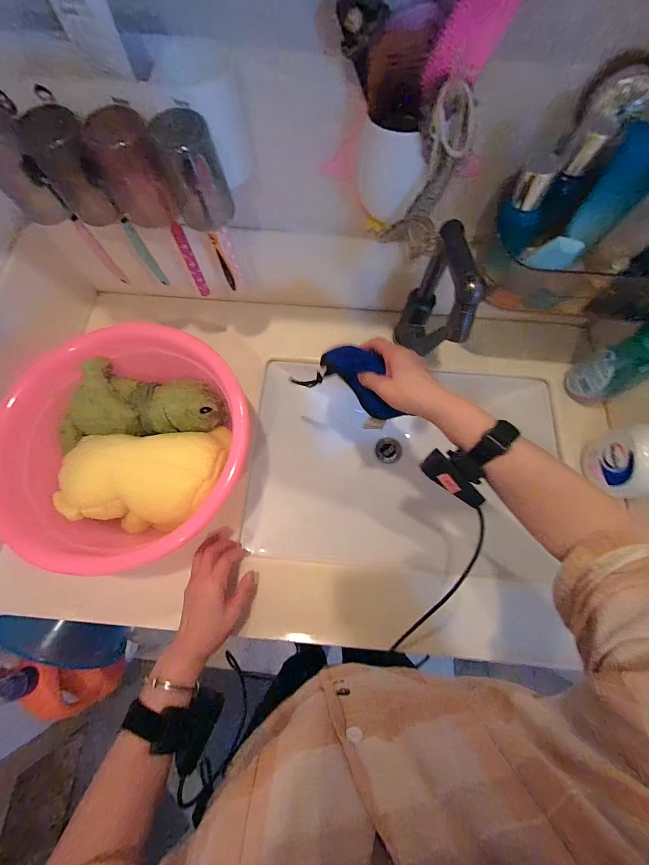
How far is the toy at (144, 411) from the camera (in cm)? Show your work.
Endpoints: (60, 432), (226, 407)
Physical size ~ 25.3 cm
Apparent size = sqrt((226 - 60)**2 + (432 - 407)**2) = 168 px
Focal length ~ 310 px
Depth = focal length * physical size / apparent size = 310 * 25.3 / 168 = 46.7 cm
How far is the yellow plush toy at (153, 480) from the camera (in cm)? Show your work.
Endpoints: (57, 482), (223, 471)
Physical size ~ 23.4 cm
Apparent size = sqrt((223 - 57)**2 + (482 - 471)**2) = 166 px
Depth = focal length * physical size / apparent size = 310 * 23.4 / 166 = 43.7 cm
